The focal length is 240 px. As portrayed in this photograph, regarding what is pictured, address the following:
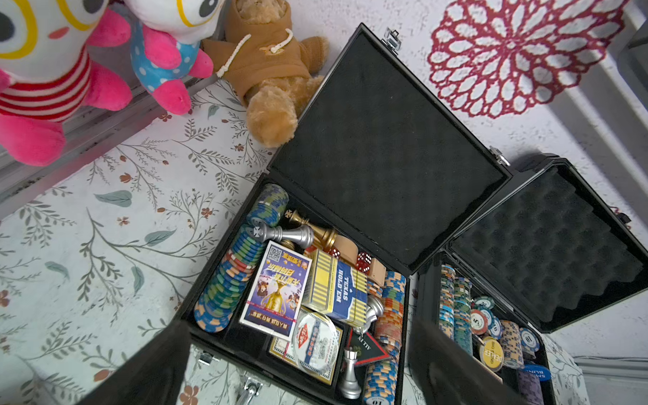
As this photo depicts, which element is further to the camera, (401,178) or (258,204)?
(401,178)

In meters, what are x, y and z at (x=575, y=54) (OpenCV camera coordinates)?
(0.319, -0.177, 0.327)

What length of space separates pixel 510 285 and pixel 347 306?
390 millimetres

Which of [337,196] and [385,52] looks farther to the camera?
[337,196]

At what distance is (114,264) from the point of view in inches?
9.01

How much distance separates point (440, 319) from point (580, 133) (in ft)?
1.094

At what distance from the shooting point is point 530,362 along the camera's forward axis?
0.491m

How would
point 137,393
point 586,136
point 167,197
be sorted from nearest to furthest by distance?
1. point 137,393
2. point 167,197
3. point 586,136

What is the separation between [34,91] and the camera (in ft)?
0.507

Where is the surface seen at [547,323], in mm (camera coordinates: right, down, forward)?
(455, 232, 532)

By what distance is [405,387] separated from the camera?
0.357m

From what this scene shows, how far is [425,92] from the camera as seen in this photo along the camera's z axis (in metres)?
0.305

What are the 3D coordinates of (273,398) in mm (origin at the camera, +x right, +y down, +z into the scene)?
(-56, 202, 265)

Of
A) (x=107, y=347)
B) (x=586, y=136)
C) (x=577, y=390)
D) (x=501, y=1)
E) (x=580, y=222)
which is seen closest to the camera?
(x=107, y=347)

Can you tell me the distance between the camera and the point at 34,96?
0.157 meters

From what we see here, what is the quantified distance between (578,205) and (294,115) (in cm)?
48.3

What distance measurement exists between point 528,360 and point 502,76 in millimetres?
495

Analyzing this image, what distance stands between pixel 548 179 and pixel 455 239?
6.33 inches

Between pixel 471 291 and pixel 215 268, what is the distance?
0.473 meters

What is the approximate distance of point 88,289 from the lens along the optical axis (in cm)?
21.2

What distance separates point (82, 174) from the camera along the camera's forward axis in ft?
0.786

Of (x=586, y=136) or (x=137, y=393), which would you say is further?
(x=586, y=136)

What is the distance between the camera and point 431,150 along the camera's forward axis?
0.339 metres
